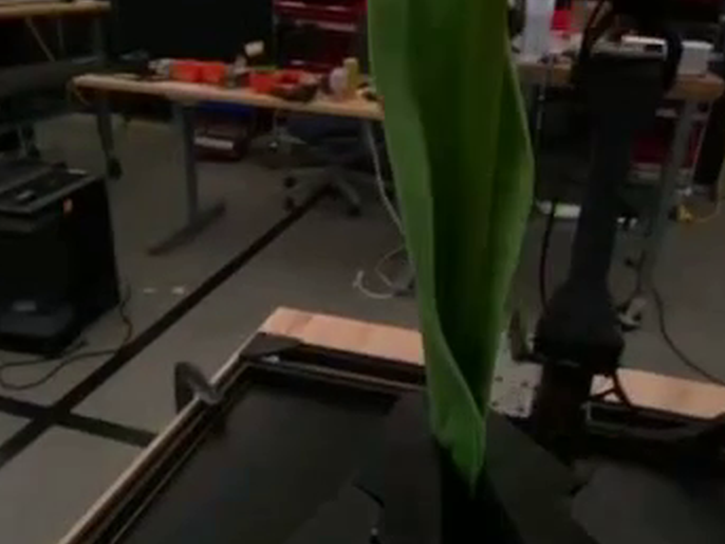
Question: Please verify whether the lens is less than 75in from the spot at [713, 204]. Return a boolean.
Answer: false

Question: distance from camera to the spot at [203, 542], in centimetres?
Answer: approx. 58.7cm

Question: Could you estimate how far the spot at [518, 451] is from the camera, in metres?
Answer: approx. 0.081m

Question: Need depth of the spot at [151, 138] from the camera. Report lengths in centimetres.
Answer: approx. 521.2cm

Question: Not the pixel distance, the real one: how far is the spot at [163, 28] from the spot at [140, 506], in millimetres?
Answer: approx. 4409mm

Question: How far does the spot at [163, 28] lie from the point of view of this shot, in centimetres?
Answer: approx. 451.9cm

